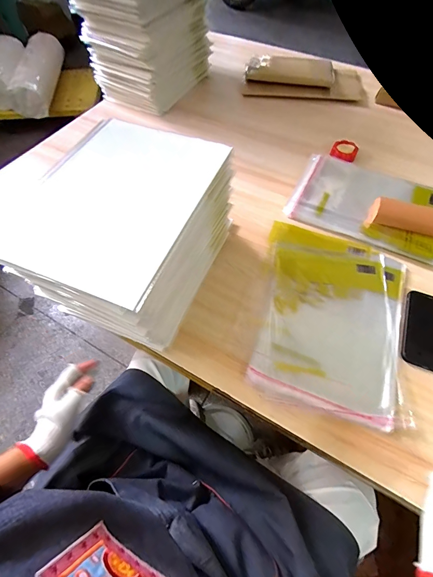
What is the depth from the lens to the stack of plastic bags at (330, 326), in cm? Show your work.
Opposite edges: (274, 221), (413, 426)
Real size parallel to the image plane ≈ 46.0 cm
Size in pixels = sqrt((413 - 274)^2 + (426 - 221)^2) = 248 px
Focal length ≈ 300 px
Depth = focal length * real size / size in pixels = 300 * 46.0 / 248 = 55.6 cm
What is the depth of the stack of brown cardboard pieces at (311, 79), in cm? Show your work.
Opposite edges: (244, 75), (361, 81)
Real size parallel to the image plane ≈ 36.8 cm
Size in pixels = sqrt((361 - 244)^2 + (81 - 75)^2) = 117 px
Depth = focal length * real size / size in pixels = 300 * 36.8 / 117 = 94.4 cm
